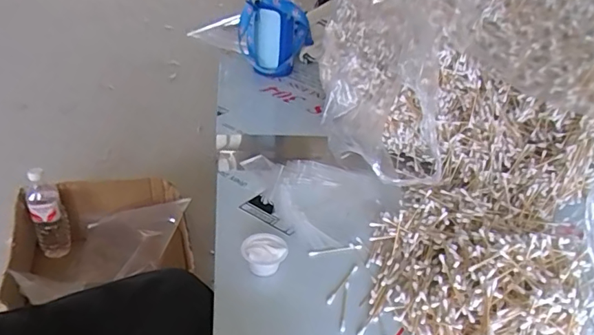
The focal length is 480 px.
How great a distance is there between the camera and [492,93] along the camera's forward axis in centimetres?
72.6

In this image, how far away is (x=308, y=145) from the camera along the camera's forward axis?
0.94m

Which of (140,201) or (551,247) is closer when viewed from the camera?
(551,247)

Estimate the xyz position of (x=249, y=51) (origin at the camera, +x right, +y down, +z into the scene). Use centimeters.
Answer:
(-10.5, -26.1, 110.6)

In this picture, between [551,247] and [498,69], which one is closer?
[551,247]

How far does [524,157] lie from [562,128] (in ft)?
0.24

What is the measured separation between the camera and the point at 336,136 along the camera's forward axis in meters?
0.73

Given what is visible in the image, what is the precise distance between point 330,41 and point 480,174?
36.7 centimetres

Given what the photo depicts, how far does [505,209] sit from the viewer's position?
673mm

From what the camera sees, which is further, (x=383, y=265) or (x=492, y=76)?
(x=492, y=76)

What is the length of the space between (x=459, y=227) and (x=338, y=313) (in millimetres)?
200

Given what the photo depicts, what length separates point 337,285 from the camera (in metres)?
0.56

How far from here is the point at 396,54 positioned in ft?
2.46

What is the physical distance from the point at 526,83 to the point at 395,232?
0.30 m

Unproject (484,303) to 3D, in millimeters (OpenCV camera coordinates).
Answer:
(199, 144, 487)

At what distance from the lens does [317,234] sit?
2.076 feet

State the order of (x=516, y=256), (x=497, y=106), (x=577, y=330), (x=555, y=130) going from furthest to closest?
(x=497, y=106), (x=555, y=130), (x=516, y=256), (x=577, y=330)

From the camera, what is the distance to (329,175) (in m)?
0.73

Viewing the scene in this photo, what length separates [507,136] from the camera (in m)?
0.72

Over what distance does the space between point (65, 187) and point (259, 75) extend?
537 millimetres

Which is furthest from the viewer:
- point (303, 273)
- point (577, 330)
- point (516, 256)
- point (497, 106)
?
point (497, 106)

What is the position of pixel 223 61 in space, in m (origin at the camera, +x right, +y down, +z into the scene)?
(-0.168, -0.242, 1.133)

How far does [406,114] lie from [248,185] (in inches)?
10.66
